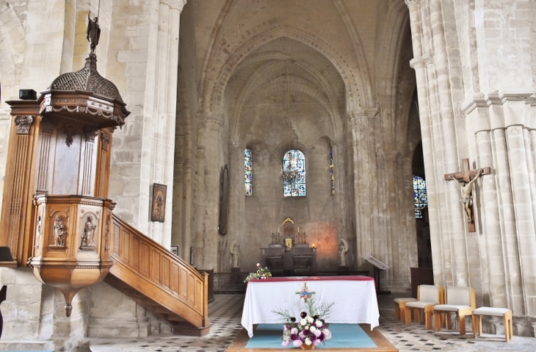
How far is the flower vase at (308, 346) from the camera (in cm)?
589.5
